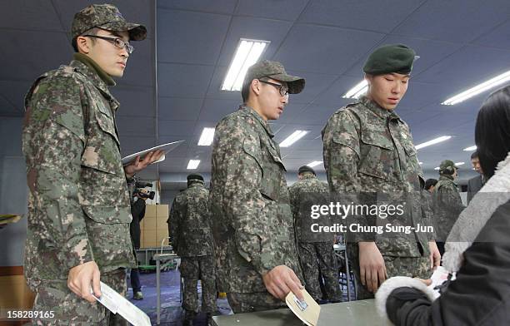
Along the camera's viewing axis, the soldier in camouflage uniform located at column 380, row 170 is 5.3 feet out.
The camera's distance to the black-rimmed eyeglasses located at column 116, row 42 comes out to 5.1 feet.
Of the two, the camouflage trousers located at column 391, row 269 and the surface at column 499, row 140, the farther is the camouflage trousers located at column 391, row 269.
Measured from the camera, the camouflage patrol cap located at column 105, row 22 is 4.9 feet away.
